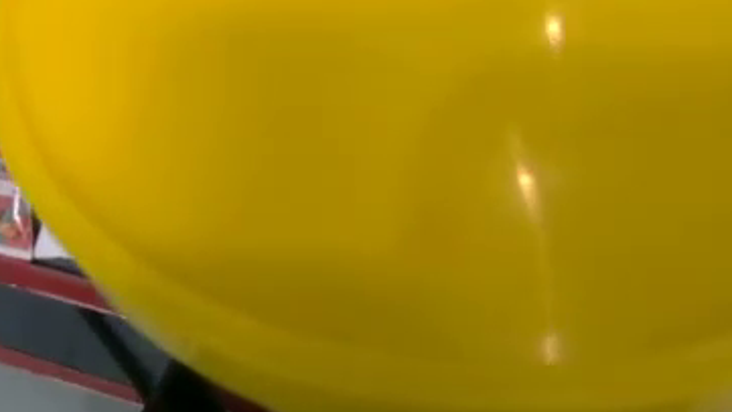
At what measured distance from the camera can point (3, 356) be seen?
3.798 feet

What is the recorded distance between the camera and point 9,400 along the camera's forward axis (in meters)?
1.163

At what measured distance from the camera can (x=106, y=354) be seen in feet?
3.673

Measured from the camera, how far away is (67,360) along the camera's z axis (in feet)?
3.675
